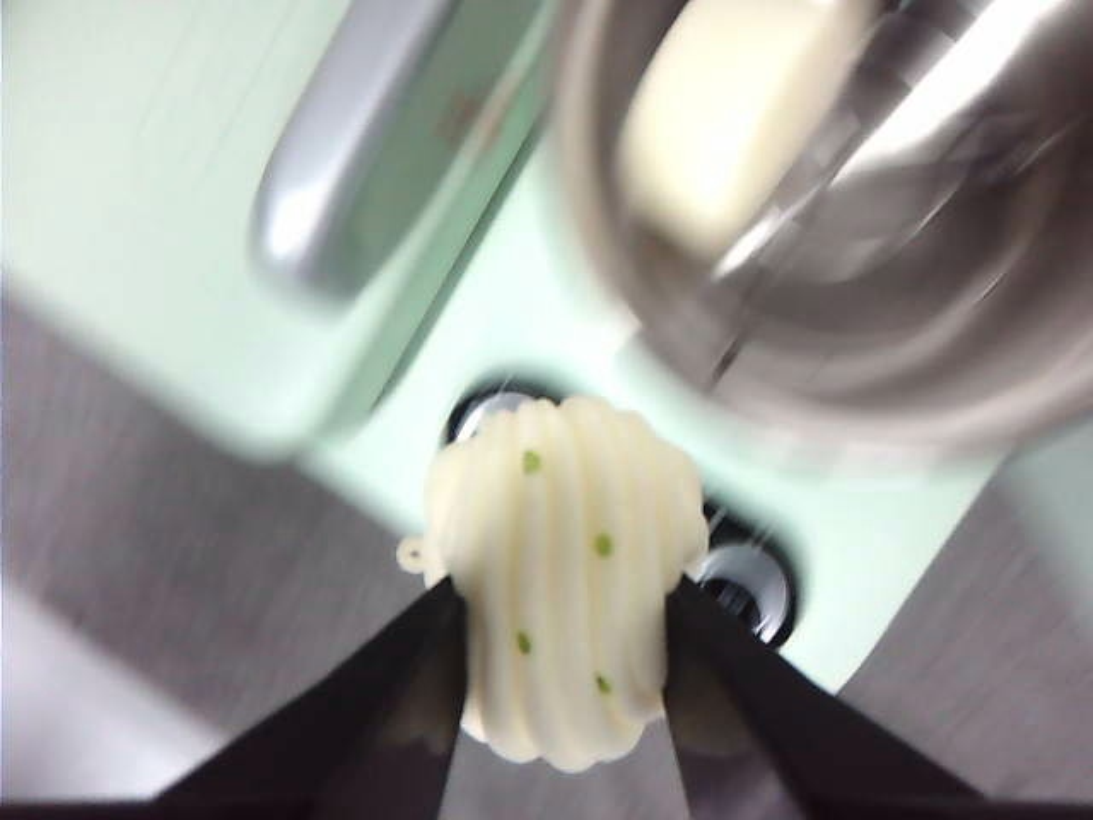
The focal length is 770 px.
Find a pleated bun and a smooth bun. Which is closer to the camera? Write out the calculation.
Pleated bun: pixel (564, 579), depth ≈ 10.9 cm
Smooth bun: pixel (733, 113), depth ≈ 17.9 cm
Comparison: 10.9 < 17.9
Closer: pleated bun
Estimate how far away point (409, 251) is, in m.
0.232
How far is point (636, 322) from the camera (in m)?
0.170
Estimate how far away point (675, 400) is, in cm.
25.2
